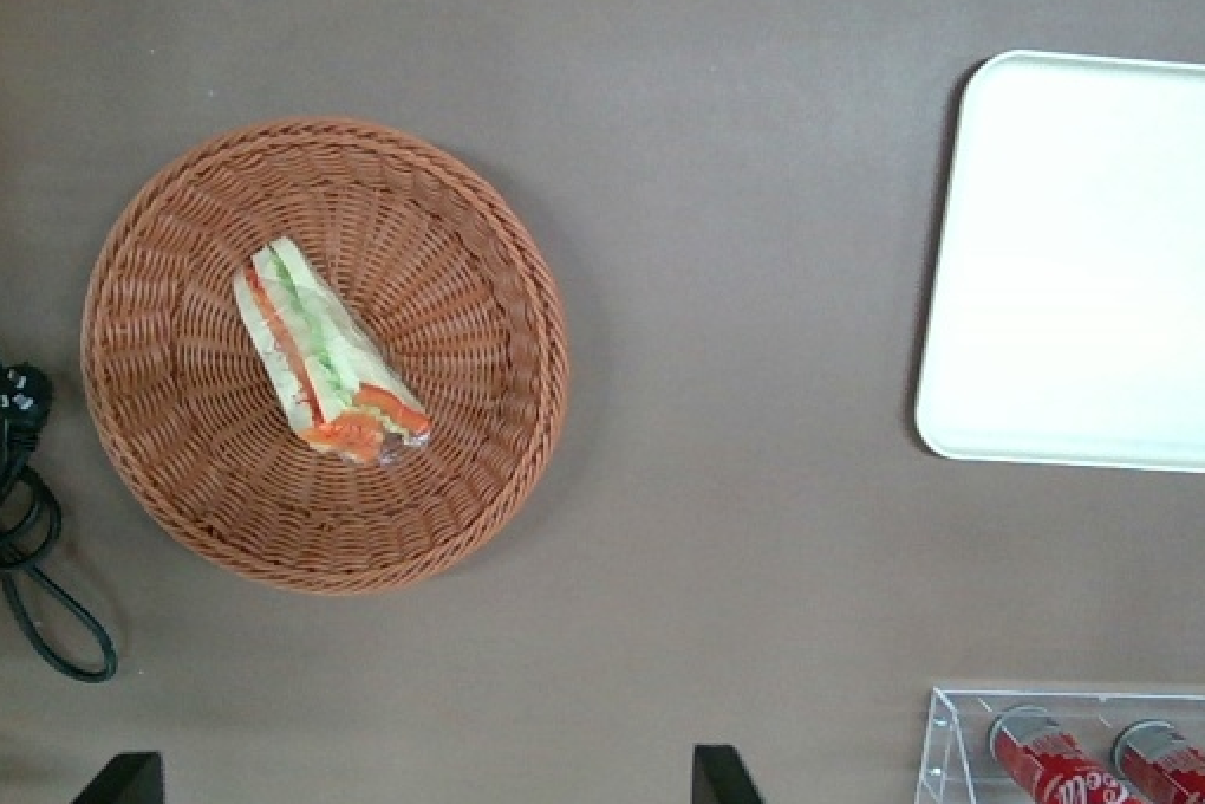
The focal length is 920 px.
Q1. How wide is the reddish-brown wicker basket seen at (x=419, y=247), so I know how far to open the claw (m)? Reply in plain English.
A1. About 0.290 m across.

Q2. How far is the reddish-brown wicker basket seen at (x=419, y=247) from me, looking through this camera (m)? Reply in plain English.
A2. 0.582 m from the camera.

